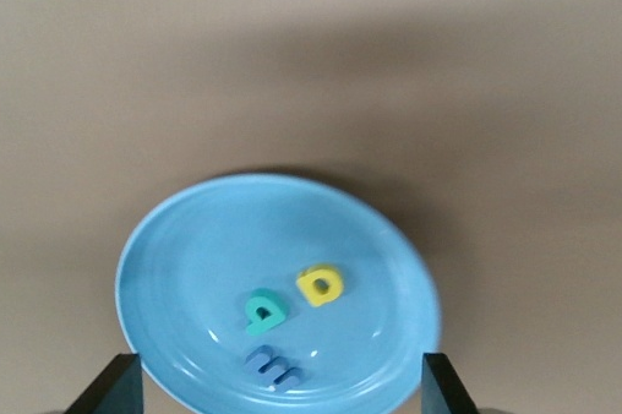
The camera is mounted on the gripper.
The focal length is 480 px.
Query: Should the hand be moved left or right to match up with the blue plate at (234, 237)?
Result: left
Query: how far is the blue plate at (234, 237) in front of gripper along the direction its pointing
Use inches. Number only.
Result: 4.9
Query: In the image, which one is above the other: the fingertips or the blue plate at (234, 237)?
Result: the blue plate at (234, 237)
